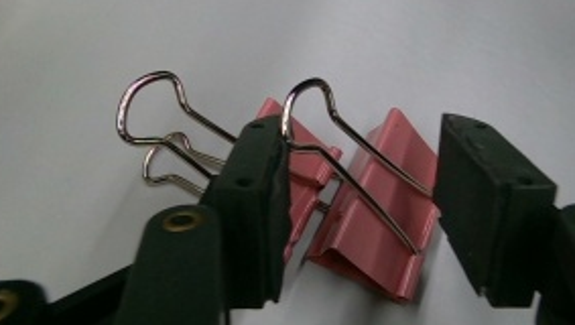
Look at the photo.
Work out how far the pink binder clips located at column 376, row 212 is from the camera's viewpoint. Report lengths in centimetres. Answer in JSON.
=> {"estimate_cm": 10.5}
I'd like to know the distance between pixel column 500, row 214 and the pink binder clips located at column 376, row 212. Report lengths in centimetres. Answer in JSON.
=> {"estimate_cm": 3.7}
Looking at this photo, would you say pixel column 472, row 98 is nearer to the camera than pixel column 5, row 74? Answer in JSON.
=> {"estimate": true}
